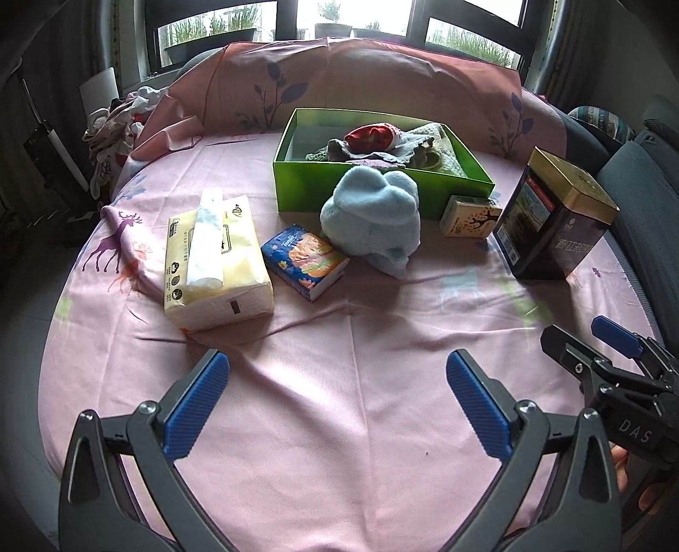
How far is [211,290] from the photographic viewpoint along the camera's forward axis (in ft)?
0.581

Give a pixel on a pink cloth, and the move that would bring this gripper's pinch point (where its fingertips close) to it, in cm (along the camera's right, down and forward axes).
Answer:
[339, 382], offset (-0.1, 4.7, 6.2)

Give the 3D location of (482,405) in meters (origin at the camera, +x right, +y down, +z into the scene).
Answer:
(0.050, 0.046, 0.075)

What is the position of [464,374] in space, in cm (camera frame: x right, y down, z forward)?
(5.0, 3.9, 9.1)

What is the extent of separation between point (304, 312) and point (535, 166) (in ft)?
1.001

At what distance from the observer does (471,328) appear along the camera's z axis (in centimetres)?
22.9

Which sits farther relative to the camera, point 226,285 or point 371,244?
point 371,244

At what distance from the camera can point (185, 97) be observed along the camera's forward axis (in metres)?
0.393

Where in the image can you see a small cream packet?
(469,216)

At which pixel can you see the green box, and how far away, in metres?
(304, 187), 0.281 metres

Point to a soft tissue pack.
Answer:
(216, 263)

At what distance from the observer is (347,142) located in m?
0.301

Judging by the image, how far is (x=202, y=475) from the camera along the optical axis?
0.431 feet

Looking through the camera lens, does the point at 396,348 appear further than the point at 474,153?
No

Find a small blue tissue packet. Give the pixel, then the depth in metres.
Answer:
[304, 261], 0.233 metres

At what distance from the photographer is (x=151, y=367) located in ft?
0.581

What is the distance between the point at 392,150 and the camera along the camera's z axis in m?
0.299

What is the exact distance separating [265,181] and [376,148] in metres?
0.162

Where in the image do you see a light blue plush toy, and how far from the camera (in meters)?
[374, 216], 0.211 meters

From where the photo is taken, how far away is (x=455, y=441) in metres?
0.163

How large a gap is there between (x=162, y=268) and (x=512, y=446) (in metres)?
0.310

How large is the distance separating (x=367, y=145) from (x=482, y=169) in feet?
0.523

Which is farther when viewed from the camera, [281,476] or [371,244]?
[371,244]
